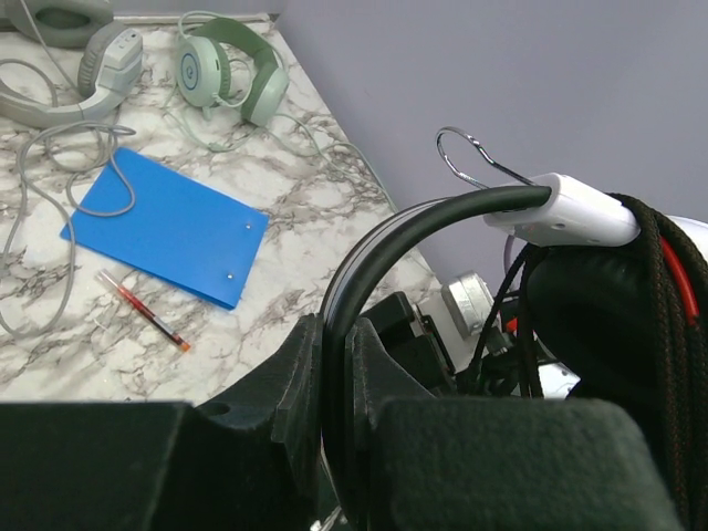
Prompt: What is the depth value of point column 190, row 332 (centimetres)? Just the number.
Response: 56.9

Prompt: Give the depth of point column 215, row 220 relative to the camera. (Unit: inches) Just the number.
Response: 24.8

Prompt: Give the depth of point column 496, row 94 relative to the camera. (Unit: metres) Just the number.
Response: 0.716

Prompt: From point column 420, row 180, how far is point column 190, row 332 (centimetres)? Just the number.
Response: 52.9

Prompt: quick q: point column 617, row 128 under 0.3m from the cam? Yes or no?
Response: no

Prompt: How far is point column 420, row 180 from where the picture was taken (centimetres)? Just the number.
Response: 87.1

